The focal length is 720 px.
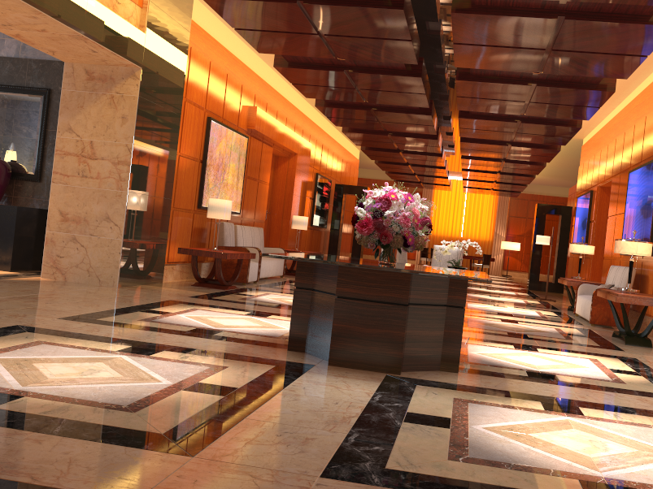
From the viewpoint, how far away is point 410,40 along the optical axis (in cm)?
835

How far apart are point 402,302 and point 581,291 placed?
805 cm

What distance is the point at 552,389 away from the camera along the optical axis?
5061 mm

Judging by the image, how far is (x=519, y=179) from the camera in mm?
22009

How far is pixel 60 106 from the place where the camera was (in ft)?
30.3

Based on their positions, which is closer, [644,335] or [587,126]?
[644,335]

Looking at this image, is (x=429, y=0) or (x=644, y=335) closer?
(x=644, y=335)

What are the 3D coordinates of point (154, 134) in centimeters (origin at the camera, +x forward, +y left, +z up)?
(957, 225, 145)

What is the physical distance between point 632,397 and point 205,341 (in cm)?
319

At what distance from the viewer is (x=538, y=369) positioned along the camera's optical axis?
5895 millimetres

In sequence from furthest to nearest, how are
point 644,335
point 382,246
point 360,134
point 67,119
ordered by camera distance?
point 360,134, point 67,119, point 644,335, point 382,246

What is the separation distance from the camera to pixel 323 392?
4.23 meters

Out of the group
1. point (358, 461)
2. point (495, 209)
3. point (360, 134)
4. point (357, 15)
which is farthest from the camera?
point (495, 209)

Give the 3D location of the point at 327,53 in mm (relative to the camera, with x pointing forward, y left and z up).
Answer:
(9354, -13, 2491)

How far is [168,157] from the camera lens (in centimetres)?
1007

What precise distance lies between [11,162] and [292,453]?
888 centimetres

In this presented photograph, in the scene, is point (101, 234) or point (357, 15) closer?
point (357, 15)

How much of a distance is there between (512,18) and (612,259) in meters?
7.41

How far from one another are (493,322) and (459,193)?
23.1 m

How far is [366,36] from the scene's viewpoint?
8352 millimetres

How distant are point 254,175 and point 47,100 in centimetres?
464

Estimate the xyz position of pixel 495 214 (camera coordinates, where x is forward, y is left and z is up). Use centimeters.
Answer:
(3181, -755, 136)

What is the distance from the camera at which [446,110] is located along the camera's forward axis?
1688cm
